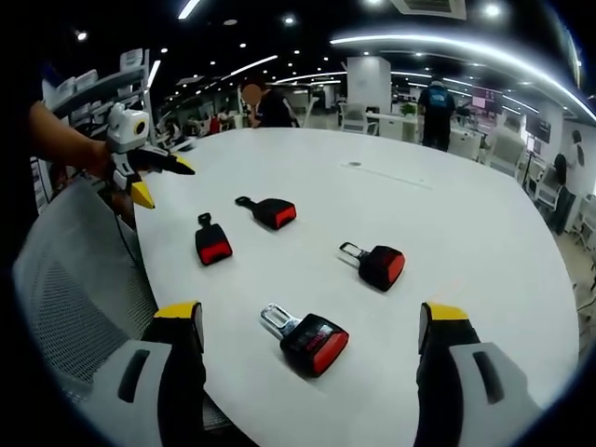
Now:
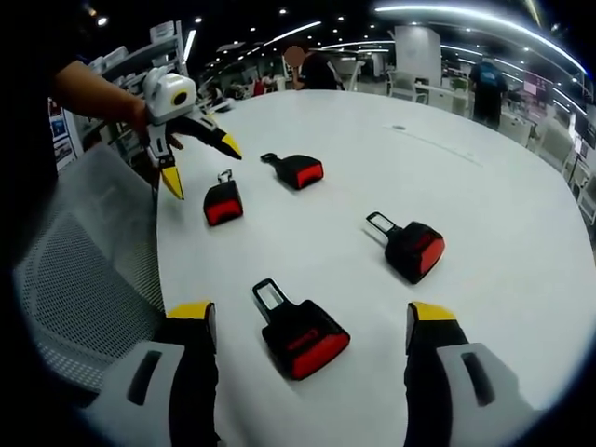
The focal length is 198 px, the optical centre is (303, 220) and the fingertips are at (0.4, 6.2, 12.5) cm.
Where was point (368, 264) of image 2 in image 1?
[346, 283]
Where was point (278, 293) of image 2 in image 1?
[283, 314]
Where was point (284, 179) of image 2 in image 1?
[262, 220]
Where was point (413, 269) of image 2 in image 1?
[382, 280]
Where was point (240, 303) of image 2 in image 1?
[251, 329]
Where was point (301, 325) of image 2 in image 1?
[310, 332]
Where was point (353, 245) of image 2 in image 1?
[331, 269]
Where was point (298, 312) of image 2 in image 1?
[305, 323]
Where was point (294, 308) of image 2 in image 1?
[301, 321]
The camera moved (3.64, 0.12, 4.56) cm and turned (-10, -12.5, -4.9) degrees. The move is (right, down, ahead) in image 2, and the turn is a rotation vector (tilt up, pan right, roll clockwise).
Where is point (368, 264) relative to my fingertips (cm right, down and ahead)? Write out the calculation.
Match in image 1: (346, 283)
Lens distortion: small
Corrected for the turn = (346, 283) rotated by (10, 12.5, 4.9) degrees = (387, 255)
Shift in x = 387 - 368 = 19 px
Pixels from centre = 387 - 303 = 84 px
Depth = (focal length * move right - pixels from centre * move ahead) / shift = (198 * 3.64 - 84 * 4.56) / 19 = (720.72 - 383.04) / 19 = 337.68 / 19 = 17.8 cm
Right of the camera: about 6.2 cm
Down from the camera: about 4.2 cm
Offset = (right, down, depth) - fingertips = (6.2, 4.2, 17.8) - (0.4, 6.2, 12.5) = (5.8, -2.0, 5.3) cm
Between the fingers? no
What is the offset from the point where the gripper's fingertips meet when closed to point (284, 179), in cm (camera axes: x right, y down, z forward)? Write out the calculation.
Match in image 1: (262, 220)
Lens distortion: small
Corrected for the turn = (262, 220) rotated by (10, 12.5, 4.9) degrees = (307, 184)
Shift in x = 307 - 284 = 23 px
Pixels from centre = 307 - 303 = 4 px
Depth = (focal length * move right - pixels from centre * move ahead) / shift = (198 * 3.64 - 4 * 4.56) / 23 = (720.72 - 18.24) / 23 = 702.48 / 23 = 30.5 cm
Right of the camera: about -3.0 cm
Down from the camera: about -6.5 cm
Offset = (right, down, depth) - fingertips = (-3.0, -6.5, 30.5) - (0.4, 6.2, 12.5) = (-3.4, -12.7, 18.0) cm
Between the fingers? no
